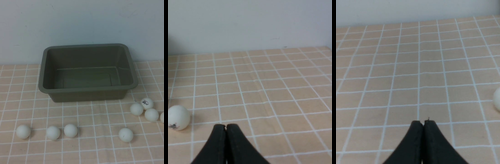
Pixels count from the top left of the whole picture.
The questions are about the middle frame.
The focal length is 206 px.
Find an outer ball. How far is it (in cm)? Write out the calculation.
Pixel: (177, 117)
Edge pixels: (172, 129), (183, 106)
Size in the image = √((183 − 172)² + (129 − 106)²) = 25 px
Actual size ≈ 3.8 cm
Depth = focal length × actual size / size in the image = 206 × 3.8 / 25 = 31.3 cm
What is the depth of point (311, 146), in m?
0.298
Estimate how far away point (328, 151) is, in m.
0.291
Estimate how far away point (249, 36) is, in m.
0.569
